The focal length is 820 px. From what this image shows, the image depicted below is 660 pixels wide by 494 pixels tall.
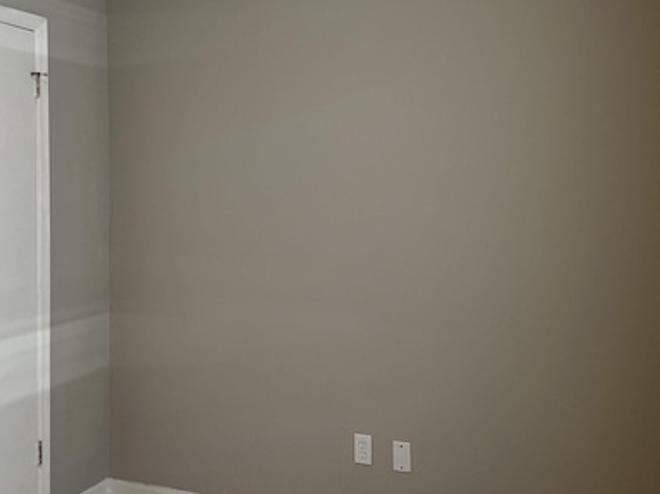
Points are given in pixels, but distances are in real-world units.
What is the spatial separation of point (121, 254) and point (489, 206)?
1.68 m

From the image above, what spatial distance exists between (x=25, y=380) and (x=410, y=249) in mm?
1643

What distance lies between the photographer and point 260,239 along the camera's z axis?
138 inches

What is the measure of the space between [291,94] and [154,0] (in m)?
0.82

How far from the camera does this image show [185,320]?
3.65 m

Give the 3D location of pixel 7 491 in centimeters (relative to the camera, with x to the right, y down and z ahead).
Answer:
(-127, 96, 319)

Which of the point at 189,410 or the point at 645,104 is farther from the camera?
the point at 189,410

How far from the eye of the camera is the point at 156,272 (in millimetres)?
3685

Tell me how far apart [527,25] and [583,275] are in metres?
0.94

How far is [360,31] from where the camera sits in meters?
3.29

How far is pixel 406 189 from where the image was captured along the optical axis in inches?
129

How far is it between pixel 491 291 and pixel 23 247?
1850 millimetres

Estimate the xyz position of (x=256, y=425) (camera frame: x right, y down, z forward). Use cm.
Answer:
(-32, 77, 358)

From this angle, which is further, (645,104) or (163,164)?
(163,164)

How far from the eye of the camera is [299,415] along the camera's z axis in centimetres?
350

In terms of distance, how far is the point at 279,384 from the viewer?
11.6ft

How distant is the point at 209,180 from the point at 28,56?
0.93 metres

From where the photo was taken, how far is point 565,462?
3.14 meters

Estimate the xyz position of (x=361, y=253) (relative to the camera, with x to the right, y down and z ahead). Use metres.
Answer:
(0.13, 0.02, 3.35)

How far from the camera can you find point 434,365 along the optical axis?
328cm
